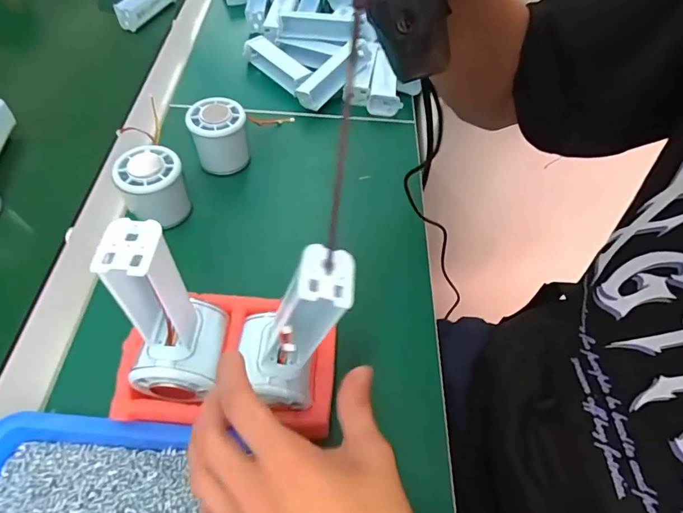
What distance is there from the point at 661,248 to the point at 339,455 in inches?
8.37

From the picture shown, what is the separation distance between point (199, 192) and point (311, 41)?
27.2 cm

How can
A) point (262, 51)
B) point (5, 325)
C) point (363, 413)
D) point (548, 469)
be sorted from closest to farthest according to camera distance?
point (363, 413) → point (548, 469) → point (5, 325) → point (262, 51)

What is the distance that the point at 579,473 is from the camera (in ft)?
1.059

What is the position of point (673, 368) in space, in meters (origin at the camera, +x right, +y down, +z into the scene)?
(0.191, 0.064, 0.252)

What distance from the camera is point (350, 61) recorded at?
53.0 centimetres

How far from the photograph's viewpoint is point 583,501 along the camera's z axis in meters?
0.311

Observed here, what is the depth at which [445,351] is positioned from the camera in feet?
1.677

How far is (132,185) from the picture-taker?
0.376 m

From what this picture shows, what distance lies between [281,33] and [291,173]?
208 mm

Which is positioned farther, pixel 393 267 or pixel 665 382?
pixel 393 267

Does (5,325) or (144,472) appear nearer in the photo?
(144,472)

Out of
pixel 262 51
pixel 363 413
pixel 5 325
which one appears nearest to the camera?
pixel 363 413

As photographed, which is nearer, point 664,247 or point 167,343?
point 664,247

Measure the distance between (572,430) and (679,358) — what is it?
119 millimetres

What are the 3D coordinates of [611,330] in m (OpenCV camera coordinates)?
(0.175, 0.048, 0.286)

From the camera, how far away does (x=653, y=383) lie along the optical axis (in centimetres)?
26.4

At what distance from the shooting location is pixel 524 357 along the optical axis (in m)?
0.417

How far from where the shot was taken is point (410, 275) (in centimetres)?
54.8

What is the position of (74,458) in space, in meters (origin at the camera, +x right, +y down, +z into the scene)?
(-0.179, 0.135, 0.294)

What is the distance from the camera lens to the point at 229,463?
8.43 inches

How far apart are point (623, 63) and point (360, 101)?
335 mm

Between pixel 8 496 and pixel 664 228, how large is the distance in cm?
43.0
